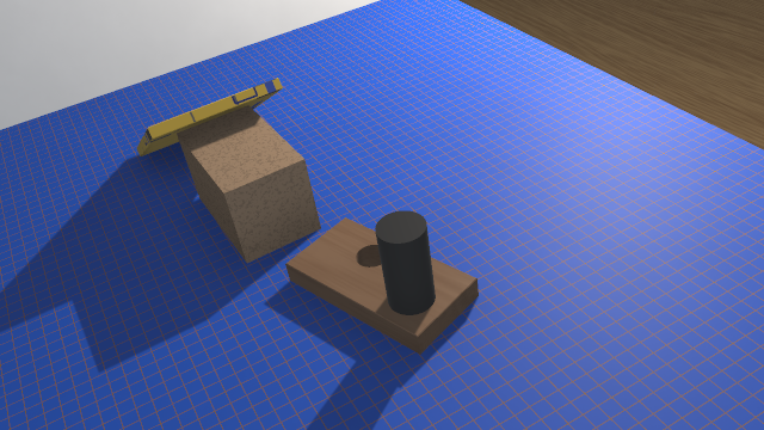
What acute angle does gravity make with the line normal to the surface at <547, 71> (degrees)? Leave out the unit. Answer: 0
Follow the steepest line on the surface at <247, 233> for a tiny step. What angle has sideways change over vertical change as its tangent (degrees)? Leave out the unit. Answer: 0
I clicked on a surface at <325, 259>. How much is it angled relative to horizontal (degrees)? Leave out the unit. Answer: 0
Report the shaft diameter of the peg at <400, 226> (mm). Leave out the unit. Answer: 28
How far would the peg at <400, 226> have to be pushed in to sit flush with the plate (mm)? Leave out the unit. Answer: 54
